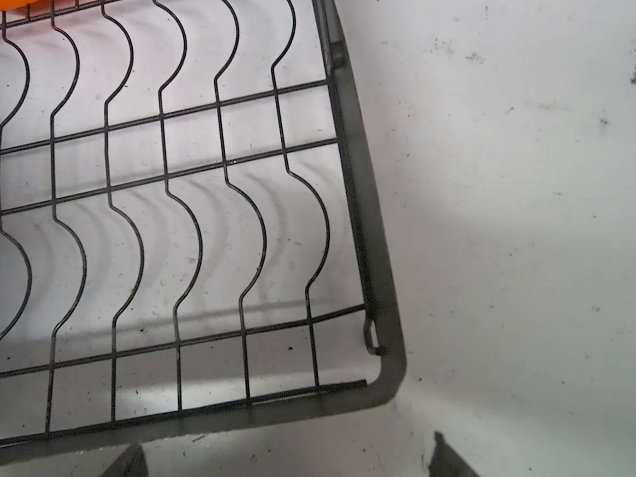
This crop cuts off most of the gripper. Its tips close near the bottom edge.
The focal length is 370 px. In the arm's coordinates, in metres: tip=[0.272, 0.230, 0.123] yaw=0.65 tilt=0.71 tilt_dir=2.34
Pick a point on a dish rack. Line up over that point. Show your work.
Dish rack: at (81, 249)
Spot straight below the gripper: (305, 402)
Error right in the picture ≈ -0.129 m
Error up in the picture ≈ 0.081 m
Picture right, in the arm's axes = (cos(yaw), sin(yaw)) = (cos(0.65), sin(0.65)) = (0.796, 0.605)
Picture up, in the arm's axes = (-sin(yaw), cos(yaw)) = (-0.605, 0.796)
Move = error right * picture right + error up * picture up = -0.129 * (0.796, 0.605) + 0.081 * (-0.605, 0.796) = (-0.152, -0.014) m
Target = tip + move = (0.272, 0.230) + (-0.152, -0.014) = (0.120, 0.216) m
Length of the move = sqrt((-0.152)^2 + (-0.014)^2) = 0.153 m
Lined up to begin with (within 0.02 m)? 0.153 >= 0.02, so no
